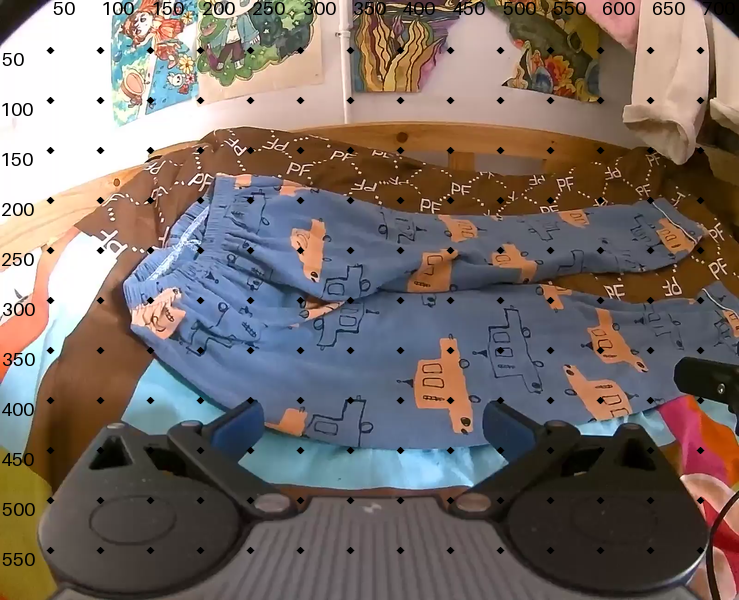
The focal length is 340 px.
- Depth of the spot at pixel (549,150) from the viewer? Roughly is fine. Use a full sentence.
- From the viewpoint of this photo, the spot at pixel (549,150) is 52 centimetres away.
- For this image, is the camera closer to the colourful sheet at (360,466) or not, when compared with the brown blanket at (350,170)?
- yes
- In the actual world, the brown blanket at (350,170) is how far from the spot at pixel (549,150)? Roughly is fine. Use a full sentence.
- The Euclidean distance from the brown blanket at (350,170) to the spot at pixel (549,150) measures 38 centimetres.
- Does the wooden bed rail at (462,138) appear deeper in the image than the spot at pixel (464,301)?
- yes
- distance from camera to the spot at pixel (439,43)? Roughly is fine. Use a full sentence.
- The camera sees the spot at pixel (439,43) at a depth of 48 centimetres.
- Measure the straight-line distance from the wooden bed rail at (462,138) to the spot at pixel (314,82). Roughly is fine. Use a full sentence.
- Measured point to point, the wooden bed rail at (462,138) and the spot at pixel (314,82) are 29 centimetres apart.
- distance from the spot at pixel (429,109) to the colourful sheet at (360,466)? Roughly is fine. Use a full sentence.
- The segment joining the spot at pixel (429,109) and the colourful sheet at (360,466) has a length of 61 centimetres.
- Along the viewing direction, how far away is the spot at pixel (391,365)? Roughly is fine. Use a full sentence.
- Seen from the camera, the spot at pixel (391,365) lies at a depth of 27 centimetres.
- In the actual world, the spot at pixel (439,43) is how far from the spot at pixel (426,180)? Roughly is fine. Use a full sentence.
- The estimated distance from the spot at pixel (426,180) to the spot at pixel (439,43) is 31 centimetres.
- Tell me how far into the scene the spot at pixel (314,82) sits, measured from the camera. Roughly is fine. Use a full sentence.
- Measured from the camera, the spot at pixel (314,82) is 52 centimetres away.
